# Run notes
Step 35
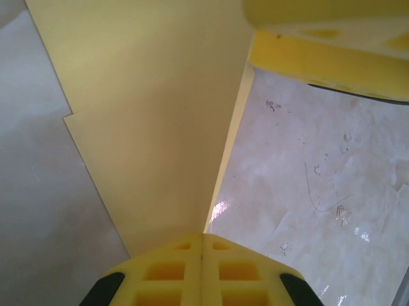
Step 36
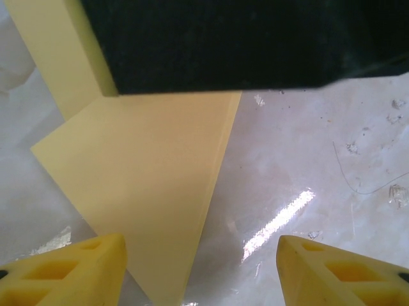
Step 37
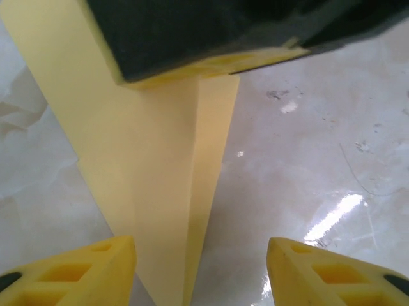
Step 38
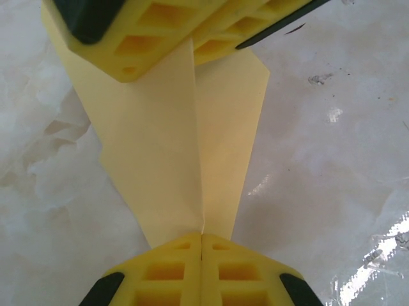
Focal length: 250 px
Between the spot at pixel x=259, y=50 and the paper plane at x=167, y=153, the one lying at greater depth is the spot at pixel x=259, y=50.
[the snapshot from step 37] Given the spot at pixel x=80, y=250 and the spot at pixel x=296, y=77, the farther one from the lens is the spot at pixel x=296, y=77.
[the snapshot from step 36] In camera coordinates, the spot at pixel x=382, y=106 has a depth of one hundred fifty-three millimetres.
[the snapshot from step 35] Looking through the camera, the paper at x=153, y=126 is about one hundred five millimetres away.
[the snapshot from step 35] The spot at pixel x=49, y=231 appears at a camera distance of eighty-three millimetres.
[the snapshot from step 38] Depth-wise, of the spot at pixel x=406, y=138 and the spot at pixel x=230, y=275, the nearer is the spot at pixel x=230, y=275.
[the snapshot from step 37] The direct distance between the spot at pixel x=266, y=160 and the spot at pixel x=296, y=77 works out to fifty-one millimetres.
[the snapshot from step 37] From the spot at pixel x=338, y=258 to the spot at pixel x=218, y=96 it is ninety-two millimetres.
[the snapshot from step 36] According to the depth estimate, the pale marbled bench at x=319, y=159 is one hundred thirty-nine millimetres from the camera.
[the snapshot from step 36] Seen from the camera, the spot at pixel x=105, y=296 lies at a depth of seventy-six millimetres.
